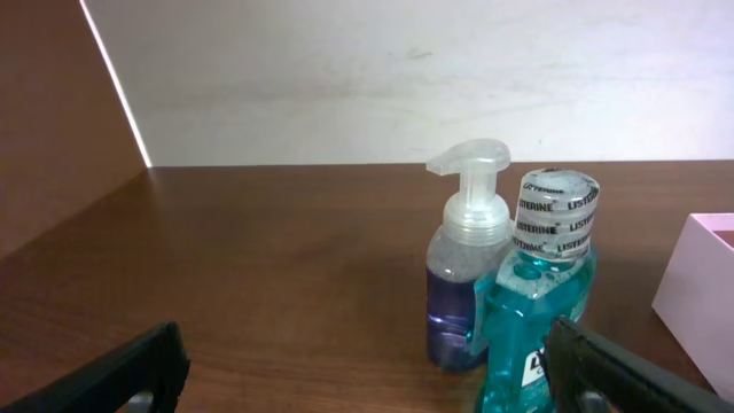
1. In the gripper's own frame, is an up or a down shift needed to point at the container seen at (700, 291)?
down
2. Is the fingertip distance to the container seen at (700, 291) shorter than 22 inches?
yep
